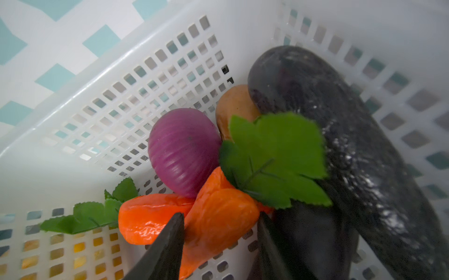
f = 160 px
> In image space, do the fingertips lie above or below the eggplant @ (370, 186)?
In the image, the fingertips are below the eggplant @ (370, 186).
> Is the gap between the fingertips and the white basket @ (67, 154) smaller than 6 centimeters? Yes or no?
No.
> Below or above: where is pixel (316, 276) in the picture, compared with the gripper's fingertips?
Pixel (316, 276) appears below the gripper's fingertips in the picture.
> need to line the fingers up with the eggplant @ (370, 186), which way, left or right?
Hmm, right.
